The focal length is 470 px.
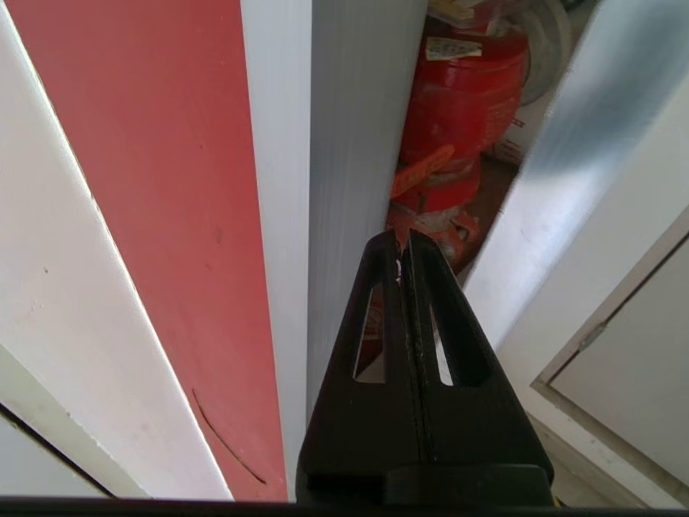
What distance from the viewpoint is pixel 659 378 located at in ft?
3.314

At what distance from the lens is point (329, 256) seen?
15.7 cm

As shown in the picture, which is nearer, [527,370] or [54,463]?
[54,463]

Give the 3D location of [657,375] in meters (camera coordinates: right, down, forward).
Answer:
(0.695, 0.261, 1.009)

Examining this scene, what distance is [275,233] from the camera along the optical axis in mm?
151

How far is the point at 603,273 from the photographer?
2.867ft

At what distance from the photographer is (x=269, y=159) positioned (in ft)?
0.419

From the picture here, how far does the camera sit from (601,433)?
3.983 feet

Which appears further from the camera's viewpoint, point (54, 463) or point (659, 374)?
point (659, 374)

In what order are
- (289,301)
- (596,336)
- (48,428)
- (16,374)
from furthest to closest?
(596,336)
(48,428)
(16,374)
(289,301)

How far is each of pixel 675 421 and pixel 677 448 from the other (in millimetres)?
104

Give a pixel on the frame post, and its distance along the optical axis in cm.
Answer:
(358,143), 13.0 cm

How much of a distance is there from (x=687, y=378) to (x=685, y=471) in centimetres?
35.1

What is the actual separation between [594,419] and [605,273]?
0.553 m

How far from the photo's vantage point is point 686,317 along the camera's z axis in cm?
87.1

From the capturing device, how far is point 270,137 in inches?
4.80

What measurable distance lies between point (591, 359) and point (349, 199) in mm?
1132

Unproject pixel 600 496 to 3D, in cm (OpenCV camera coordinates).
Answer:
(71.0, 66.0, 125.8)
